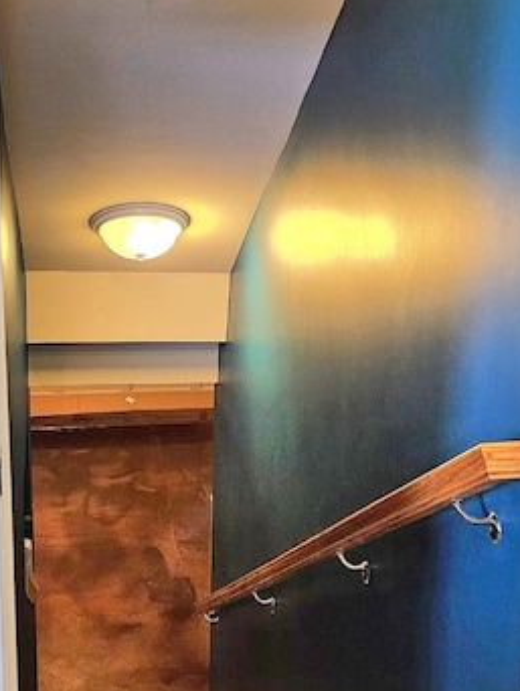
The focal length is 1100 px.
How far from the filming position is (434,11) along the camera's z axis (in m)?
2.12

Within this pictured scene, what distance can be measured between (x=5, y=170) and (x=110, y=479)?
12.7 ft

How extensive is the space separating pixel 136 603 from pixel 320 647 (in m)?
2.86

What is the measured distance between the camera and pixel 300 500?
3449mm

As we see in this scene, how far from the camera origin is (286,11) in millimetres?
2745

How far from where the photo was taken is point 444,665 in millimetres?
2133

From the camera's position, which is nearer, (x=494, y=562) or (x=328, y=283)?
(x=494, y=562)

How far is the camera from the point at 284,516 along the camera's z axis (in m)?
3.69

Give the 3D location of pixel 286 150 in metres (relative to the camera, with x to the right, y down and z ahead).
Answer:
(0.08, -0.61, 3.42)

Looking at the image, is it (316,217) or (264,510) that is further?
(264,510)

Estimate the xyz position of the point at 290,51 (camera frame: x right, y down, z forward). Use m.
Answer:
(0.08, -0.79, 2.93)

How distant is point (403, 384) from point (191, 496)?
15.1 ft

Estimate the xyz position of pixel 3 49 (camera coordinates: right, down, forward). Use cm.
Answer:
(-66, -77, 278)

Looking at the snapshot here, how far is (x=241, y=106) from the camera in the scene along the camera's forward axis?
3.20 meters

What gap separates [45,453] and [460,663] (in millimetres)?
5353

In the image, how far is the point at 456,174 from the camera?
6.64 feet

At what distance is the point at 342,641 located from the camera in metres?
2.86

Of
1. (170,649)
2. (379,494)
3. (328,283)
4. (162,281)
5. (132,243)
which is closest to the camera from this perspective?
(379,494)

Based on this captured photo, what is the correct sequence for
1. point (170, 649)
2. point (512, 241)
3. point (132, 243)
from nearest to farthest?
point (512, 241)
point (132, 243)
point (170, 649)

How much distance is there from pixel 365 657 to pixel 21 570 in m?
1.15

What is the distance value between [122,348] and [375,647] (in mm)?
2540

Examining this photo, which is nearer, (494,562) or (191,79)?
(494,562)

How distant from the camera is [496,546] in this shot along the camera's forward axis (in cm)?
187
